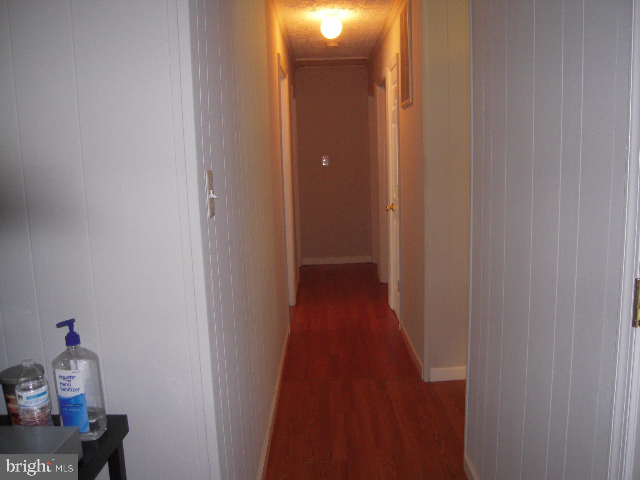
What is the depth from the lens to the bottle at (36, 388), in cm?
105.6
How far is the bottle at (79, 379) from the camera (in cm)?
110.2
